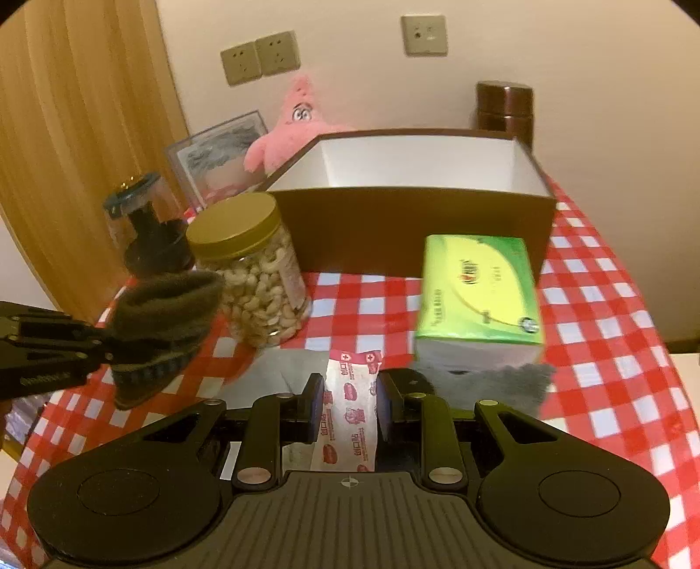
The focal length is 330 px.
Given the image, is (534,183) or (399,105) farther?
(399,105)

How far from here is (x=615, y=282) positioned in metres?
0.323

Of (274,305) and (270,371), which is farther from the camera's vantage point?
(274,305)

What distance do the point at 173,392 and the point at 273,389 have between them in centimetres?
15.3

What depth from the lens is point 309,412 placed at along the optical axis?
0.101m

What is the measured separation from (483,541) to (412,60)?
2.312ft

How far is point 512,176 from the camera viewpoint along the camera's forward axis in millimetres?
480

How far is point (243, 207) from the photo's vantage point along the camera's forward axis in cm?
29.7

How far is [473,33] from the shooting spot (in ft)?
1.454

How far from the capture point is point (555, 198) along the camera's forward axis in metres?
0.266

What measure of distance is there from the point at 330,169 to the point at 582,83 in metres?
0.596

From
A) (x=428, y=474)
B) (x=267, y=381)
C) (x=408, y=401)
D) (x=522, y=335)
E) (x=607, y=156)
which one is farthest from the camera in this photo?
(x=607, y=156)

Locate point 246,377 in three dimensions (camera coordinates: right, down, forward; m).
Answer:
(-0.089, 0.065, 0.269)

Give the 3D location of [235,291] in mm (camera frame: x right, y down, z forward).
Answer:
(-108, -10, 297)

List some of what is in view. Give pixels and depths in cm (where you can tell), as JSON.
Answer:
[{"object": "green tissue pack", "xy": [477, 289], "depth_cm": 24.2}, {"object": "pink-and-white packet", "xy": [350, 420]}, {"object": "open brown box", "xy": [416, 219], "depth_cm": 32.9}]

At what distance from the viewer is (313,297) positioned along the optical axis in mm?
393

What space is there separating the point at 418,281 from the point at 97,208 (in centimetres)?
53.1

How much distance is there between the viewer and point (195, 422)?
86 mm
